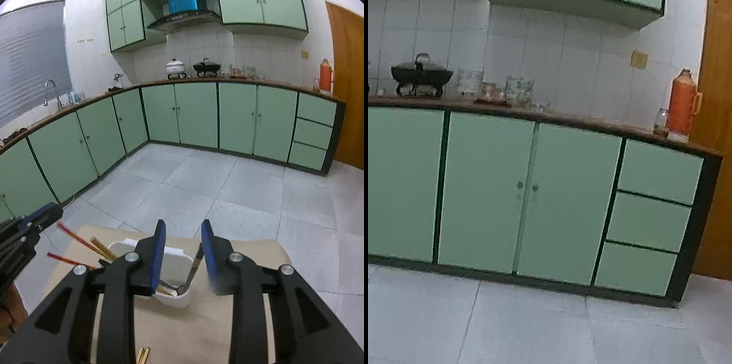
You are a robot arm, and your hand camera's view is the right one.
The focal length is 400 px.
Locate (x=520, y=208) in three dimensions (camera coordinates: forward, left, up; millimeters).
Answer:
(1707, 128, -114)

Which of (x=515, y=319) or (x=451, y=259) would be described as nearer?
(x=515, y=319)

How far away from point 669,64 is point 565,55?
579 mm

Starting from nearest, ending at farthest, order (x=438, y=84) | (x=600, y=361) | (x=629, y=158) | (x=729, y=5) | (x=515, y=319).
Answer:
(x=600, y=361) → (x=515, y=319) → (x=629, y=158) → (x=438, y=84) → (x=729, y=5)

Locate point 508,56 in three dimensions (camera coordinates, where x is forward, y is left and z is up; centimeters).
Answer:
(208.9, 20.0, 68.7)

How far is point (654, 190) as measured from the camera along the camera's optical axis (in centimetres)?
171.2

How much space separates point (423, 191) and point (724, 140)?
5.606 feet

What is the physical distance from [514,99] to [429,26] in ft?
2.532

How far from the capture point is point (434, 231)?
1720mm

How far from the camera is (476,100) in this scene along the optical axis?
171.8 cm

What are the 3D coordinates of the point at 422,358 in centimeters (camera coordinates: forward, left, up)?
(116.3, 41.5, -57.2)

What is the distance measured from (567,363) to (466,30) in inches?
67.97

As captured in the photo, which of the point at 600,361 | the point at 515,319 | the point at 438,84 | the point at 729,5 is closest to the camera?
the point at 600,361

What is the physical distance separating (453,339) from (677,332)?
1.002 metres

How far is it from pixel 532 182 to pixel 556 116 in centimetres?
29.9

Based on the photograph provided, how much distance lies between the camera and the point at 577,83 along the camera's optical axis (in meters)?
2.134

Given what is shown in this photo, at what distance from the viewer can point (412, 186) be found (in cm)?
166.5

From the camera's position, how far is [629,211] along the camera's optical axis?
5.677 feet

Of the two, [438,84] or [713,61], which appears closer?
[438,84]

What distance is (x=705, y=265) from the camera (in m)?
2.395

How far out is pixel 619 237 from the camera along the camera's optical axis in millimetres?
1755

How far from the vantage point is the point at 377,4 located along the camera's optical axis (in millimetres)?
1977

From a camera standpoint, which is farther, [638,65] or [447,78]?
[638,65]
